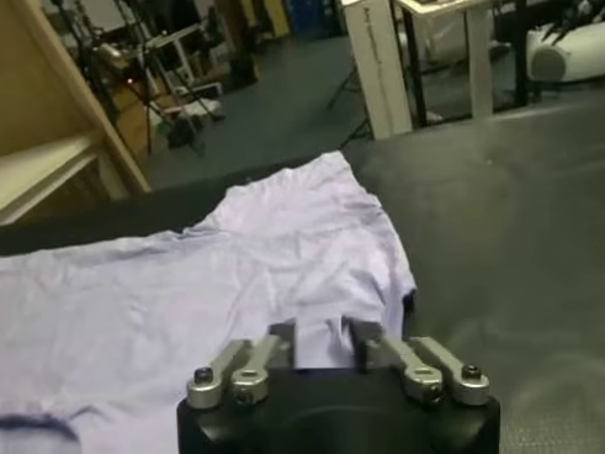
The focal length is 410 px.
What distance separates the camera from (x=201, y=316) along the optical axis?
1.105 feet

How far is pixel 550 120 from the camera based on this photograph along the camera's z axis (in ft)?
1.417

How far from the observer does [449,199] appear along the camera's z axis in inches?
14.66

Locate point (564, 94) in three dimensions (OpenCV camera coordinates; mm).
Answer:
(1454, -733, 2234)

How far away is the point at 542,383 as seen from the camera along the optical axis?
0.213m

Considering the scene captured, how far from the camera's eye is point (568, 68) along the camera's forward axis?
7.234 feet

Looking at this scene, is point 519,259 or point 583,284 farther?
point 519,259

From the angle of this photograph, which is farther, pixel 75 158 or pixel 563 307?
pixel 75 158

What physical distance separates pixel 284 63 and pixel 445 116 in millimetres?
3585

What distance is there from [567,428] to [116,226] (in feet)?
1.733

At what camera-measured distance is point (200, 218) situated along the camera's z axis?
1.606 ft

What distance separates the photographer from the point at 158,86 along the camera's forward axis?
4.433 metres

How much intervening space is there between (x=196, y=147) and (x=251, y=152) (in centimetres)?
72.3

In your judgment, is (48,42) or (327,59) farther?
(327,59)

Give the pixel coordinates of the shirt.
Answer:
[318, 327]

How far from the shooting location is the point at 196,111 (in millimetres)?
4356

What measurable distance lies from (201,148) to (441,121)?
208.3 cm

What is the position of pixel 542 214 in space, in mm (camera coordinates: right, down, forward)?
(191, -10, 320)
